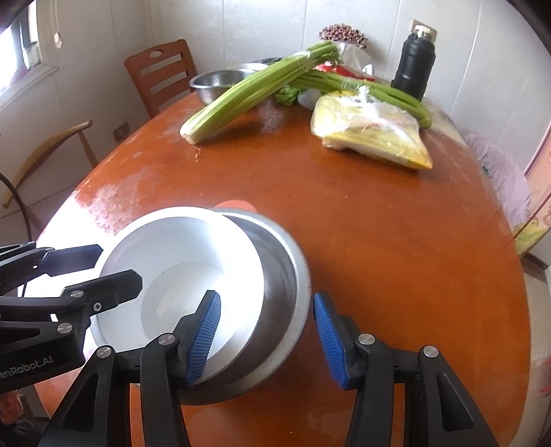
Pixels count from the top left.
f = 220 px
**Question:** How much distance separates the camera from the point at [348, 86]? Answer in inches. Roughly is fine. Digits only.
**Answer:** 16

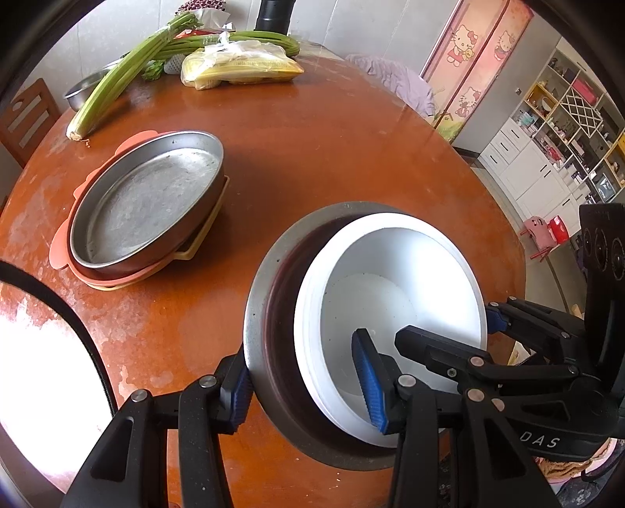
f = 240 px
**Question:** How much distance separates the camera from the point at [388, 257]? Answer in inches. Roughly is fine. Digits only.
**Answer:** 5

